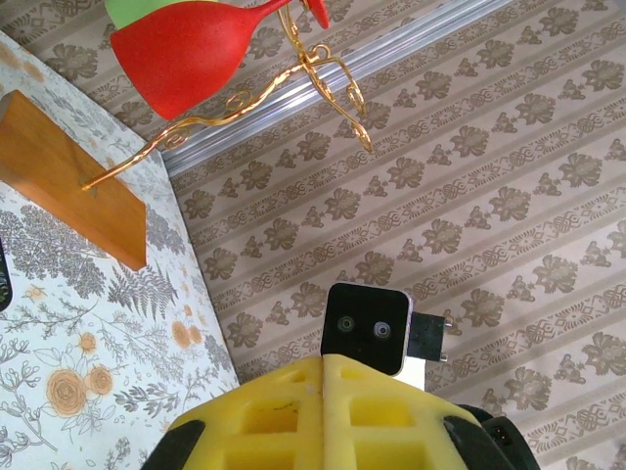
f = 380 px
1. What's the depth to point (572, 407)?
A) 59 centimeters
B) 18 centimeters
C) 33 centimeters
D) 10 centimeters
A
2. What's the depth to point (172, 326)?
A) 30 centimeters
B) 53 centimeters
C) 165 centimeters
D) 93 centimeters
B
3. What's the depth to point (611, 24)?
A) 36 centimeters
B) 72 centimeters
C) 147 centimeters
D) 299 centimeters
B
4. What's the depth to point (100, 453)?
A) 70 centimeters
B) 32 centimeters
B
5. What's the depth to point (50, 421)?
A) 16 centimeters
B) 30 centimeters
B
